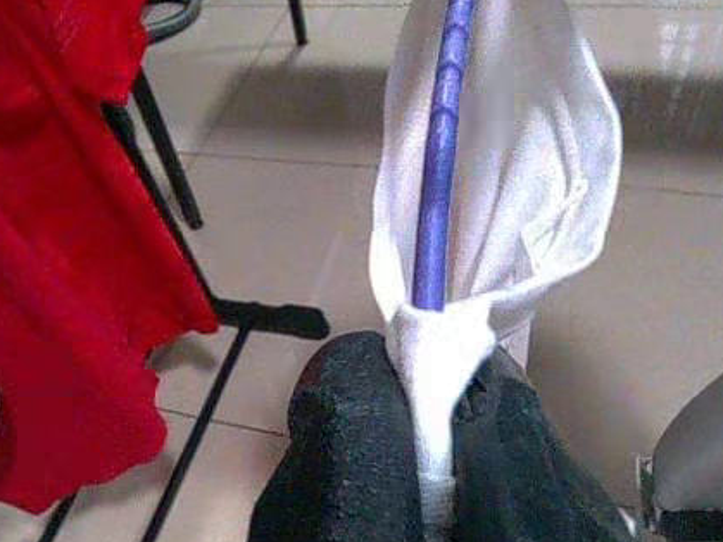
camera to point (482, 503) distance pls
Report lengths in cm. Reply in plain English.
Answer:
Relative to the camera, point (482, 503) sits at a depth of 6.1 cm.
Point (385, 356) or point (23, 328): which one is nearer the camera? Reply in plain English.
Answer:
Between point (23, 328) and point (385, 356), the nearer to the camera turns out to be point (385, 356).
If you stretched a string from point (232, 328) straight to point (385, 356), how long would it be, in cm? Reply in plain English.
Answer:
The direct distance between point (232, 328) and point (385, 356) works out to 104.1 cm.
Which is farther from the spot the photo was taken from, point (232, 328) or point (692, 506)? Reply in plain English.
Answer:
Comparing how far point (232, 328) and point (692, 506) are from the camera, the farther is point (232, 328).
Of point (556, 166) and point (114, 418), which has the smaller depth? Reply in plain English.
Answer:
Between point (556, 166) and point (114, 418), the one closer to the camera is point (556, 166).
